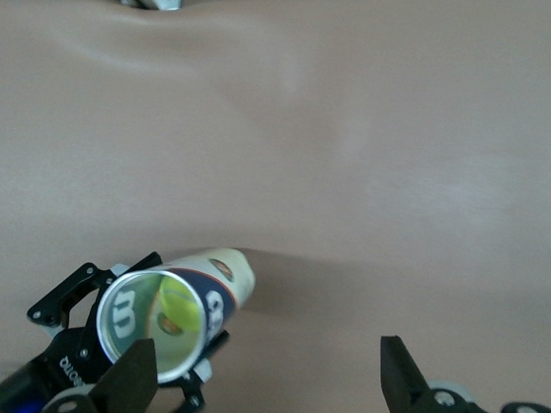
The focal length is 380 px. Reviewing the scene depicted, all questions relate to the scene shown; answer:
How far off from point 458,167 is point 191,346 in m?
0.35

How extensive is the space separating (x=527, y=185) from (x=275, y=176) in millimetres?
292

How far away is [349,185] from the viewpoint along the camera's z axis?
0.45 m

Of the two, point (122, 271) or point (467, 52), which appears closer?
point (122, 271)

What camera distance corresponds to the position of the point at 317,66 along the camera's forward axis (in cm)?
45.1

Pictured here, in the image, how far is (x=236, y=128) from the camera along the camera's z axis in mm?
462

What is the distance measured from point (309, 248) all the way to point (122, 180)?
0.797 ft

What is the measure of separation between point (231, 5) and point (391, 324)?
42.7 cm

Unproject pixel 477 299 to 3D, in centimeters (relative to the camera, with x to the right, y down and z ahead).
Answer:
(23.2, 10.7, 42.6)

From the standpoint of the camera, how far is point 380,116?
44.2 cm

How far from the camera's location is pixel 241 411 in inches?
17.87

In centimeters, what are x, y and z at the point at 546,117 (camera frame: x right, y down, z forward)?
(31.1, -10.2, 41.9)

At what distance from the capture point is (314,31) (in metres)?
0.45

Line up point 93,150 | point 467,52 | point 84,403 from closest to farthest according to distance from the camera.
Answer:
point 84,403 < point 467,52 < point 93,150

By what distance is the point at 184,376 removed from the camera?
0.882ft

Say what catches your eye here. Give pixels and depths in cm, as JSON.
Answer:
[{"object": "ball", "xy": [181, 307], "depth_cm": 28.5}]

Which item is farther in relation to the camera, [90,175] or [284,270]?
[90,175]

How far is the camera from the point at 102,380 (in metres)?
0.12
